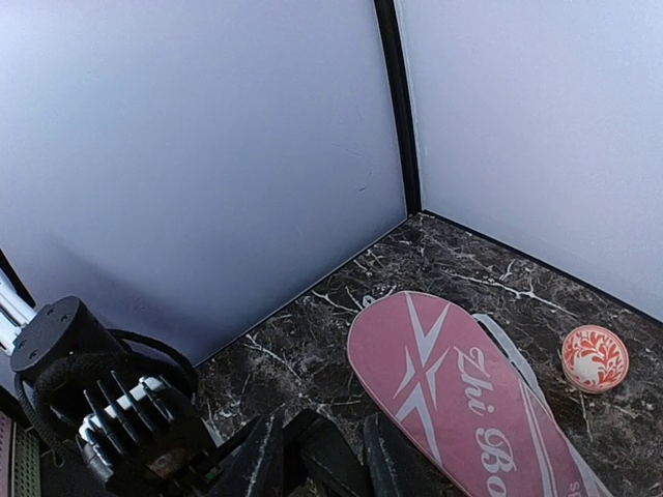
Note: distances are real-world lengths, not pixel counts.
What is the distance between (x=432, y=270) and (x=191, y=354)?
1.706 feet

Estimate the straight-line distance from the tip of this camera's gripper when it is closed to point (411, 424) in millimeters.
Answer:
427

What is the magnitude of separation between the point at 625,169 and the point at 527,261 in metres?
0.283

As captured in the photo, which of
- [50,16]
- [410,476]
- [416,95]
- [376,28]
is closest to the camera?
[410,476]

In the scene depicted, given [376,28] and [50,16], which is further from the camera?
[376,28]

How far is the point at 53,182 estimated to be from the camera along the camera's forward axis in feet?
1.333

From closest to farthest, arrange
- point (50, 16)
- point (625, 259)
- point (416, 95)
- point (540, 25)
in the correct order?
1. point (50, 16)
2. point (540, 25)
3. point (625, 259)
4. point (416, 95)

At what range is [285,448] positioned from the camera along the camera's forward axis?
139 millimetres

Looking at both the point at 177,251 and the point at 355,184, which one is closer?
the point at 177,251

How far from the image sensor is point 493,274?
2.116ft

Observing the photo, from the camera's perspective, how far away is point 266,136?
60.2 cm

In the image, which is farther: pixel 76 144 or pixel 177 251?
pixel 177 251

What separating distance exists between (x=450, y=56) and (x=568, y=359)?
58.0 cm

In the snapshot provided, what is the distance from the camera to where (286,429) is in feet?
0.480

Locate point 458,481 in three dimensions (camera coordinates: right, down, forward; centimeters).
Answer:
(17.7, 30.2, 36.9)

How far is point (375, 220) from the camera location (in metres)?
0.860

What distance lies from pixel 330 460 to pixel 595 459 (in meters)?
0.464

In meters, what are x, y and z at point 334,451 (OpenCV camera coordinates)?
(0.005, 0.088, 0.137)

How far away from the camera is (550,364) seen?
1.523 ft

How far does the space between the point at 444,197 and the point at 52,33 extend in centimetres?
83.9

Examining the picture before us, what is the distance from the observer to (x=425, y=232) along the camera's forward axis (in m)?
0.796

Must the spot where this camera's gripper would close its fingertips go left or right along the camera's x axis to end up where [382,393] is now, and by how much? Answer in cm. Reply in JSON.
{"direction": "right", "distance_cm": 9.2}

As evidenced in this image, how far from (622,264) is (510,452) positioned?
15.99 inches

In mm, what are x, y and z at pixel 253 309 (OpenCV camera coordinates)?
(-142, 125, 726)

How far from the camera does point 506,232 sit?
70.7cm

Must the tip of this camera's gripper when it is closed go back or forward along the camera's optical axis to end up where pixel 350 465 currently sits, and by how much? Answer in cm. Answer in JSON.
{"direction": "forward", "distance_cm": 3.8}

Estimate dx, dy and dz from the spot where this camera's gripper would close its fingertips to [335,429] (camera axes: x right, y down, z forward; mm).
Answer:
(6, 29, 53)
